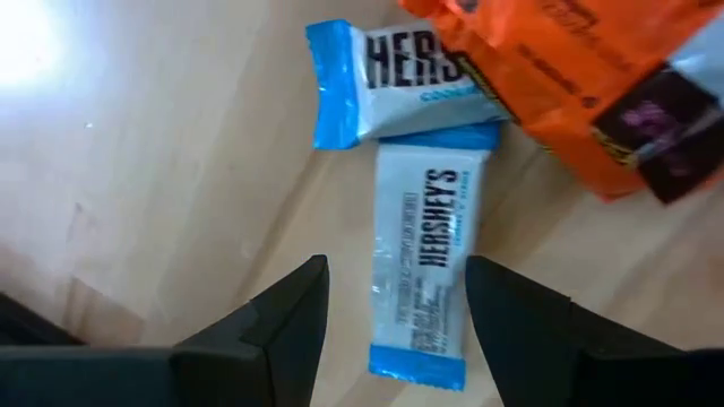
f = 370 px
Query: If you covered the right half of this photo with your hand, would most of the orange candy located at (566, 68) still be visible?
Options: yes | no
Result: no
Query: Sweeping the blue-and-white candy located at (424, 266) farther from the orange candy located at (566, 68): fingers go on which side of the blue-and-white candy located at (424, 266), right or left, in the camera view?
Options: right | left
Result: right
